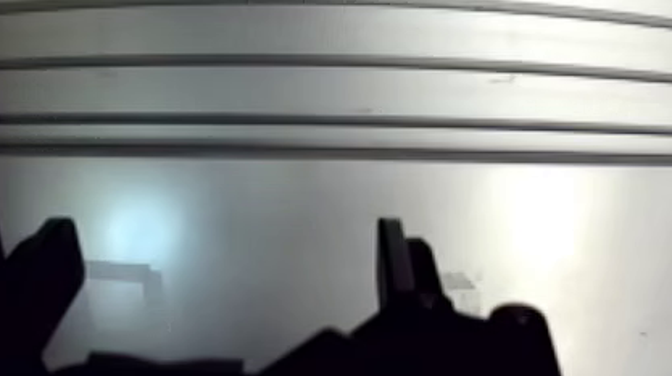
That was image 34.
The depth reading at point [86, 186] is 51 cm.
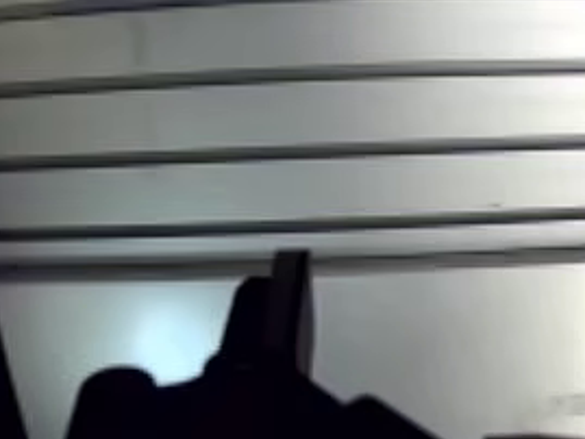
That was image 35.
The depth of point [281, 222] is 54 cm.
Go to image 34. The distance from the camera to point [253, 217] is 53 cm.
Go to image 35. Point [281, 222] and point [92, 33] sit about 17 cm from each other.
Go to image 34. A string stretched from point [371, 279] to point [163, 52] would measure 27 cm.
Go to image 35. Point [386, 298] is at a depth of 55 cm.
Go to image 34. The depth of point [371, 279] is 56 cm.
